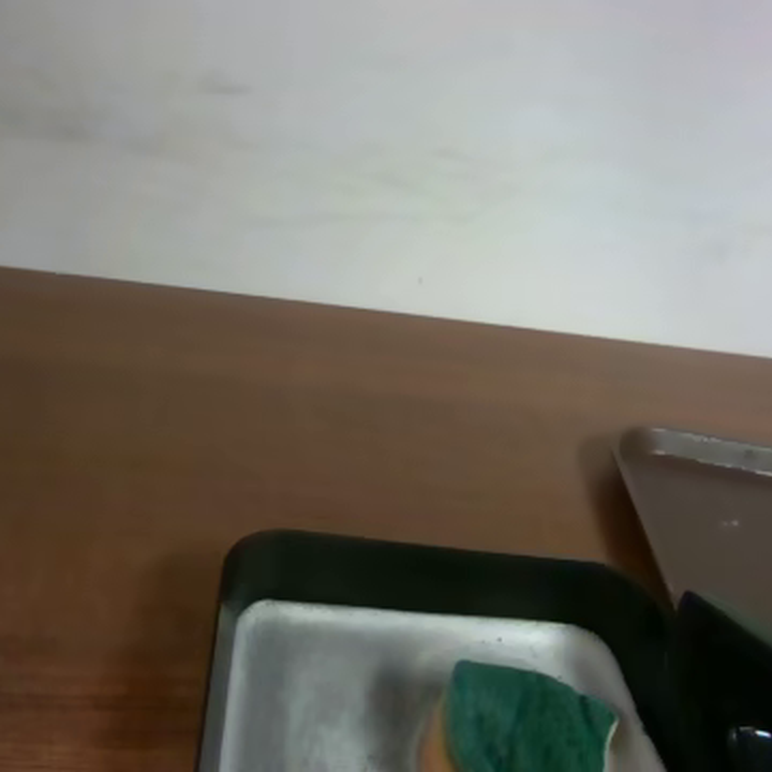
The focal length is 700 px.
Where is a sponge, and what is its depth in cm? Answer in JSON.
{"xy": [528, 719], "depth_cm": 24.6}
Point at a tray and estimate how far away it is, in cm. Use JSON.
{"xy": [290, 646], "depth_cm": 29.6}
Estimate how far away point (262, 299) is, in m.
0.616
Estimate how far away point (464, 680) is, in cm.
25.7
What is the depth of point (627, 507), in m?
0.430
